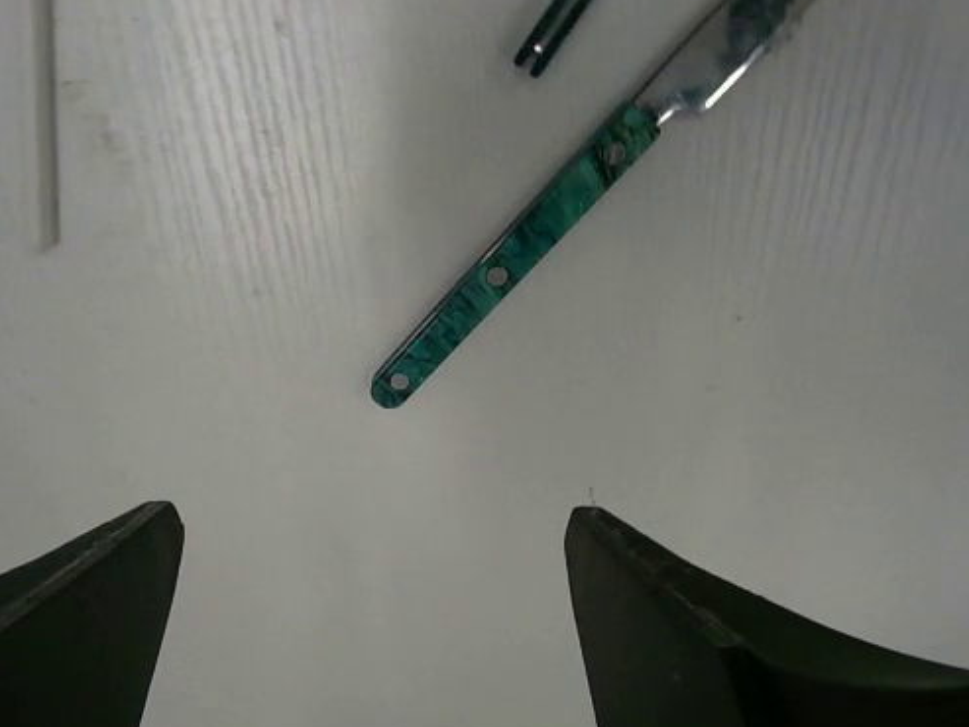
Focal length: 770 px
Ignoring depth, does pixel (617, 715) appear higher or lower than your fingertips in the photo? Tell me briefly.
In the photo, pixel (617, 715) appears lower than the fingertips.
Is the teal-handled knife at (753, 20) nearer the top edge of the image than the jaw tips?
Yes.
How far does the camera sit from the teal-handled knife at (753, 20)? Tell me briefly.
Maybe 7.4 in.
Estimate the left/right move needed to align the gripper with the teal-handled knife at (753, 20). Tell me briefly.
Estimate: 3.6 in to the right.
